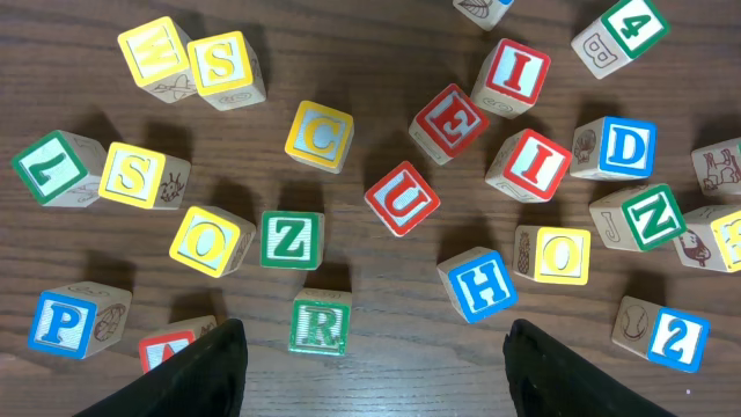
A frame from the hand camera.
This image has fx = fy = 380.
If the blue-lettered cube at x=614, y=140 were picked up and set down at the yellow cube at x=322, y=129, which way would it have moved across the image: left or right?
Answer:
left
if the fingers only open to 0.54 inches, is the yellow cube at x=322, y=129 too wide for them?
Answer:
yes
